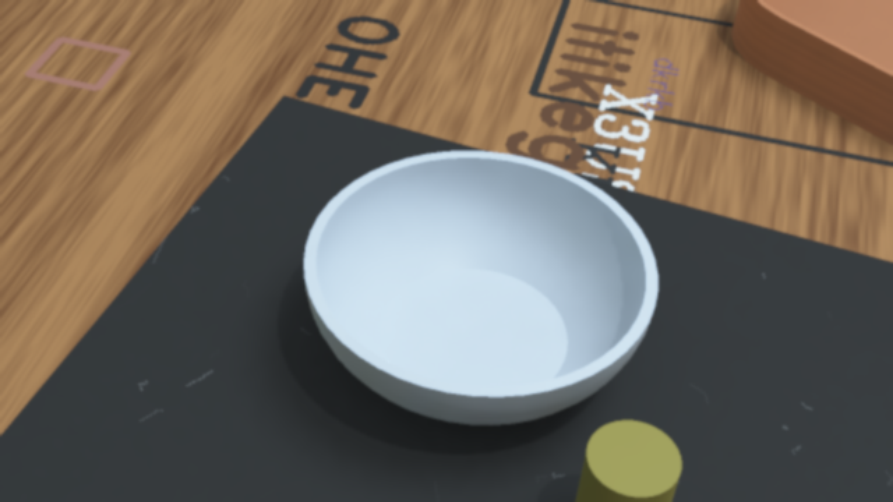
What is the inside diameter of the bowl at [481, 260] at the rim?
About 89 mm.

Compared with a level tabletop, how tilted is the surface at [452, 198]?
About 63°.

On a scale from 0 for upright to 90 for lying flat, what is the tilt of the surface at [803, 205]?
About 90°.

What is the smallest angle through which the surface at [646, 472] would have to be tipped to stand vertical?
About 90°.

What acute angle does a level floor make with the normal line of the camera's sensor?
About 43°.

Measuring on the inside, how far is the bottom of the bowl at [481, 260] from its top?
About 29 mm.

